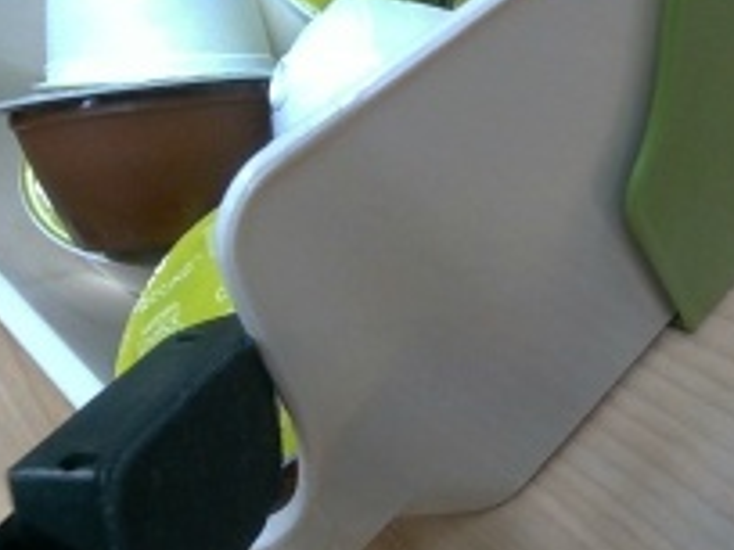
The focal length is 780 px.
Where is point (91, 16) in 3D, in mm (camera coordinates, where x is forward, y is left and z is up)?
(183, 57, 55)

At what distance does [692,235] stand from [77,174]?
0.130 meters

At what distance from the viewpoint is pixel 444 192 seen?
0.091m

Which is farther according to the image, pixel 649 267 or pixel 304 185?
pixel 649 267

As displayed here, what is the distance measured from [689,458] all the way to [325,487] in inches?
3.92

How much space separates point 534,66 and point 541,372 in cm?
7.5

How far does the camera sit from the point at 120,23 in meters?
0.180

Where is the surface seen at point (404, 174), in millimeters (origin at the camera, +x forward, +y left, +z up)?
(86, -4, 11)

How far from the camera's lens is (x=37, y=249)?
0.224 meters

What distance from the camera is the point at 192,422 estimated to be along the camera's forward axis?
0.247 ft

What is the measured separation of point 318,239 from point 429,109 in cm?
1.8

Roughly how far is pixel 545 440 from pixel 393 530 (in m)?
0.039

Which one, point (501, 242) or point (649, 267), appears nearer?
point (501, 242)

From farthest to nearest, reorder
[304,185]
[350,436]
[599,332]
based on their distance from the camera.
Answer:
1. [599,332]
2. [350,436]
3. [304,185]

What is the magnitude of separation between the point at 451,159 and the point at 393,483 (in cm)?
5.6

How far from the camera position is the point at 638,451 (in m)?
0.169

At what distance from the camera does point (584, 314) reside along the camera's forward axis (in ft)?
0.489

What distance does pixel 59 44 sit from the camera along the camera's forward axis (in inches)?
7.39

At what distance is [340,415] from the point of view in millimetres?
99

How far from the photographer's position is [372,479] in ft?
0.372

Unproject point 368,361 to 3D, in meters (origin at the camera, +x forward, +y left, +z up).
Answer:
(0.097, -0.001, -0.011)

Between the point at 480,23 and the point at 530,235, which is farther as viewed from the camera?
the point at 530,235

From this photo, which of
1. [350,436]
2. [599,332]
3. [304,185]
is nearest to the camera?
[304,185]
